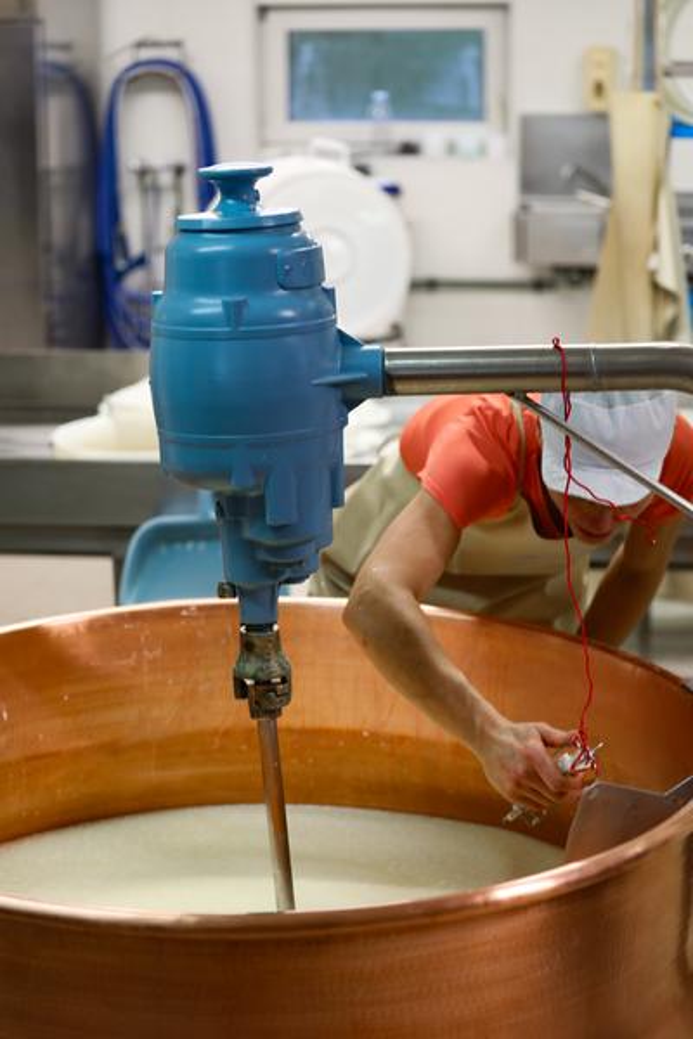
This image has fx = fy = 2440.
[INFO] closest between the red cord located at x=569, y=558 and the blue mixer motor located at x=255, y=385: the blue mixer motor
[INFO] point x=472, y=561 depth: 4.86m
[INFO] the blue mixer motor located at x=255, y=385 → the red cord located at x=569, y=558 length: 0.95m
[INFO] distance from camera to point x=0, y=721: 4.03m
